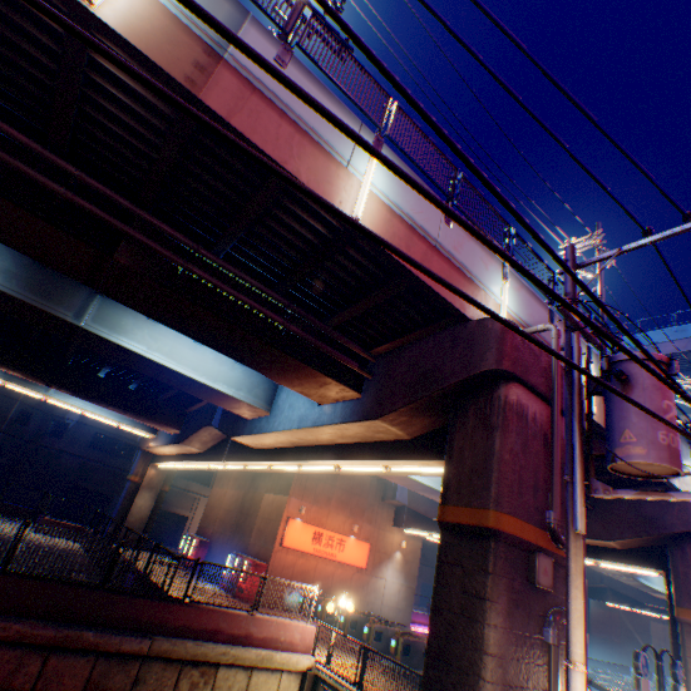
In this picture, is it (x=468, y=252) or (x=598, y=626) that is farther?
(x=598, y=626)

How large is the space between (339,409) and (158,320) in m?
5.70

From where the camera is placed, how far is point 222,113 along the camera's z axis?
6538 mm

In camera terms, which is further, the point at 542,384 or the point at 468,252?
the point at 468,252

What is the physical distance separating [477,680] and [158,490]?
30437 mm

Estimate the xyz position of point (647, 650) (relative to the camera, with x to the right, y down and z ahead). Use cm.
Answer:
(3358, 3404, 4580)

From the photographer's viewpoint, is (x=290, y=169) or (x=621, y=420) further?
(x=290, y=169)

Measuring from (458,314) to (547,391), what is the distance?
2.75 m

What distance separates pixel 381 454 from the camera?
39.3 ft

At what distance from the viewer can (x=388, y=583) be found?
2693 centimetres

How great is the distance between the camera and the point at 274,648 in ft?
43.8

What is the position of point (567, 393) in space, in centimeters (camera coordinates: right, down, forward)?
(358, 78, 670)

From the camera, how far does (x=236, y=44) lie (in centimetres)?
157

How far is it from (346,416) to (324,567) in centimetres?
1699

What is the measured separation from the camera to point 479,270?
1058cm

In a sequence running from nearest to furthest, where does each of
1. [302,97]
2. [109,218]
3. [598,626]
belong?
[302,97], [109,218], [598,626]

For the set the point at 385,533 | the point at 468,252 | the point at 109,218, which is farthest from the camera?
the point at 385,533

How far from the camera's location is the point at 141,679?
10629mm

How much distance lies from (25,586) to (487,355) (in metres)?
12.8

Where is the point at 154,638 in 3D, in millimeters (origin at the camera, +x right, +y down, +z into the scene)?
(-5441, 8368, 10920)

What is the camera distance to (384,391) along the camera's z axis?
430 inches

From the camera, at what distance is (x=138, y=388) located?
904 inches

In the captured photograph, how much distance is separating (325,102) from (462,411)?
23.7 feet
